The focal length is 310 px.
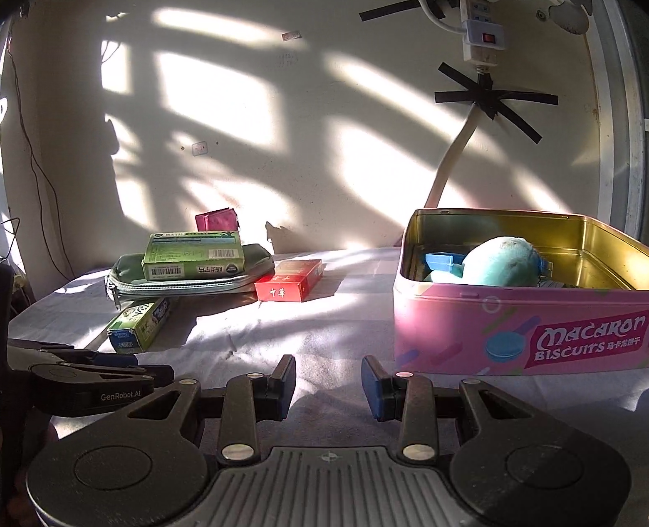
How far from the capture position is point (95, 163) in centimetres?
55.4

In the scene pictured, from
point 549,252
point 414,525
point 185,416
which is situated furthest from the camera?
point 549,252

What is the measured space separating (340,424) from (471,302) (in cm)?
11.3

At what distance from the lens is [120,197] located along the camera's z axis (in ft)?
1.896

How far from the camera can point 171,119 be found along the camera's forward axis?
1.636ft

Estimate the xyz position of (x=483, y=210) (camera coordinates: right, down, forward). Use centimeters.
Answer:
(24.3, -8.6, 42.7)

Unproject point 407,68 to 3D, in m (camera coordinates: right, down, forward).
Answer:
(0.130, -0.316, 0.411)

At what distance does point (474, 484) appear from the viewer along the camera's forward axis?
1.59 inches

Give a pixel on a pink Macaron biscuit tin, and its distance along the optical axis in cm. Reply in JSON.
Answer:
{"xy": [527, 332], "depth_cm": 17.0}

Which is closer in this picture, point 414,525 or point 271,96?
point 414,525

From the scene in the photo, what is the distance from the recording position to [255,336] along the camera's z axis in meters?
0.287

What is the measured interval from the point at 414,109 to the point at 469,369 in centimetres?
40.5

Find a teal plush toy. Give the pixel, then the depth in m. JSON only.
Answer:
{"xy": [500, 262], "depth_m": 0.185}

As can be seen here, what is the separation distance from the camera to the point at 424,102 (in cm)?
42.8

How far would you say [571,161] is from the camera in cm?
40.2

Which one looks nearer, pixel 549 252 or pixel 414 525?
pixel 414 525

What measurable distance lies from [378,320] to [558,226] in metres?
0.356

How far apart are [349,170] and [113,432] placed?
0.488 meters

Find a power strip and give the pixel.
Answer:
(484, 30)

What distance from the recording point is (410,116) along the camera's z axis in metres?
0.441

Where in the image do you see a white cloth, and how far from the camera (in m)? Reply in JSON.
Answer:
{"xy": [328, 323], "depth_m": 0.296}
